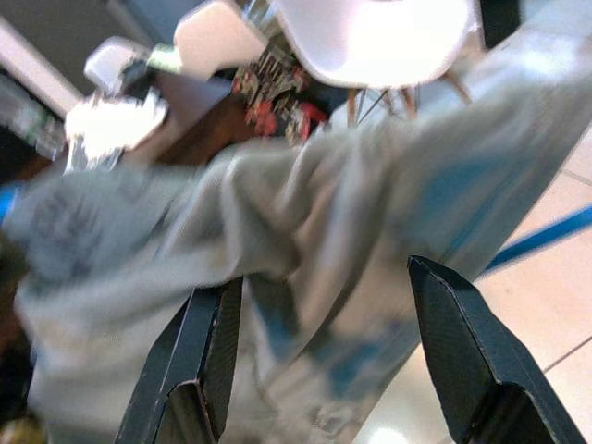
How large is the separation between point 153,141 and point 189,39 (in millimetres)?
445

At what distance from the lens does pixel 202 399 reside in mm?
69

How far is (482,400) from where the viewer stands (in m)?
0.07

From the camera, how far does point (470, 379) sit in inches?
2.96

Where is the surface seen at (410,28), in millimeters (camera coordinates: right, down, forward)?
(300, -491, 968)

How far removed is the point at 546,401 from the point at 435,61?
960 millimetres

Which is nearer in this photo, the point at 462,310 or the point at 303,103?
the point at 462,310

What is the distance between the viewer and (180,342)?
0.07 metres

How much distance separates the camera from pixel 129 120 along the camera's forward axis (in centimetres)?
76.8

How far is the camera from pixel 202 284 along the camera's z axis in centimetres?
9.7

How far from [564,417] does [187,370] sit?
0.07 m

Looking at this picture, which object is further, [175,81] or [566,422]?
[175,81]

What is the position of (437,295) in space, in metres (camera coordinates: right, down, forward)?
(0.035, 0.020, 0.092)

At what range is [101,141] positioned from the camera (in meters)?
0.76

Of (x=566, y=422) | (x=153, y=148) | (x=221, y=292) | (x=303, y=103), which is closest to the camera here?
(x=566, y=422)

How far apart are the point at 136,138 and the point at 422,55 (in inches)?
27.29

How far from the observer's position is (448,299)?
0.09m

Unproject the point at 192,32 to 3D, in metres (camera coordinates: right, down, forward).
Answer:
(-0.277, -0.494, 0.999)

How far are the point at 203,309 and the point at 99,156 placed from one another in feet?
2.49

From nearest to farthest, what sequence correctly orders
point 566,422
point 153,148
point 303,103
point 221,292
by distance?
point 566,422 → point 221,292 → point 153,148 → point 303,103

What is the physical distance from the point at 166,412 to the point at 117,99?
0.98 metres

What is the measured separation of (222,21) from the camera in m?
0.98
